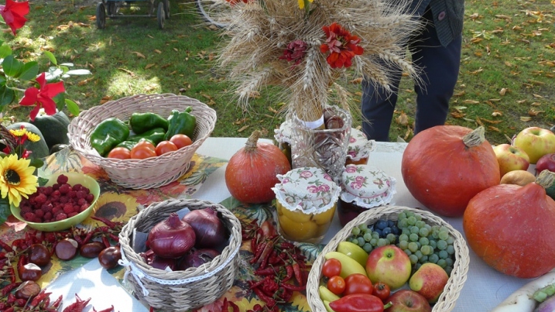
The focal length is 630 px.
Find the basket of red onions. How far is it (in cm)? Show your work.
Location: (180, 252)
Edge pixels: (126, 272), (239, 235)
Size in the image = √((239 − 126)² + (272 − 235)²) = 119 px
Physical size ≈ 21.7 cm
Distance from the camera = focal length × physical size / size in the image = 630 × 21.7 / 119 = 114.9 cm
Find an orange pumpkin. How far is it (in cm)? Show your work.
Location: (449, 167)
Edge pixels: (404, 179), (495, 156)
Size in the image = √((495 − 404)² + (179 − 156)²) = 94 px
Physical size ≈ 19.7 cm
Distance from the camera = focal length × physical size / size in the image = 630 × 19.7 / 94 = 132.0 cm
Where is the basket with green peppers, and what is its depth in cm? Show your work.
Location: (137, 129)
Edge pixels: (70, 143), (213, 128)
Size in the image = √((213 − 70)² + (143 − 128)²) = 144 px
Physical size ≈ 35.7 cm
Distance from the camera = focal length × physical size / size in the image = 630 × 35.7 / 144 = 156.2 cm
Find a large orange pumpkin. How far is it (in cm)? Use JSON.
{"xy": [517, 229], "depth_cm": 118.9}
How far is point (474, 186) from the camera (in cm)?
130.4
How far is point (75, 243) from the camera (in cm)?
129.5
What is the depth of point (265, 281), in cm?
121.6
